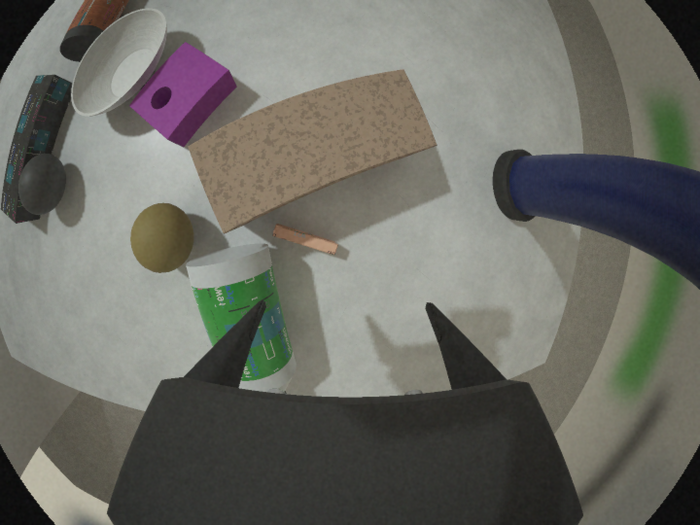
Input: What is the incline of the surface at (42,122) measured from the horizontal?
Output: 90 deg
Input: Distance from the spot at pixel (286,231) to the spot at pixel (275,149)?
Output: 7.2 centimetres
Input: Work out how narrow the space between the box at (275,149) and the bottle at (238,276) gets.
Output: 1.7 centimetres
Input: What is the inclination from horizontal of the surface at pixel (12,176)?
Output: 0 deg
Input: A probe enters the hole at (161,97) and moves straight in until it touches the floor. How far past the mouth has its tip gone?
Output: 2.4 centimetres
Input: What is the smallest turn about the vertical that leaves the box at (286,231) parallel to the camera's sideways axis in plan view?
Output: 20 deg
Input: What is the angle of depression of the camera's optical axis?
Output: 71 deg
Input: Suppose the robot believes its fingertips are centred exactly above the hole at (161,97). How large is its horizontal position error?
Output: 20.3 centimetres
